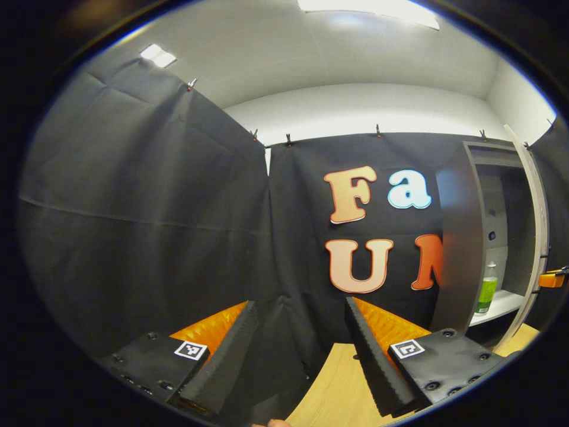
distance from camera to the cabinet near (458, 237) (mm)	440
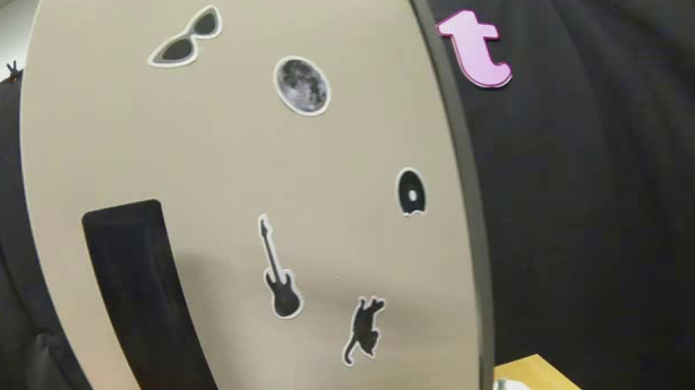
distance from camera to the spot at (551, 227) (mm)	890
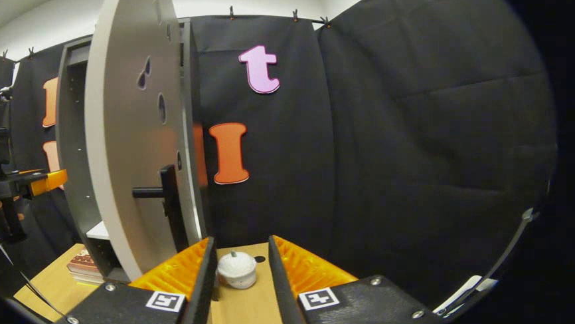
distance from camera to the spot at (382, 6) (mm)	660
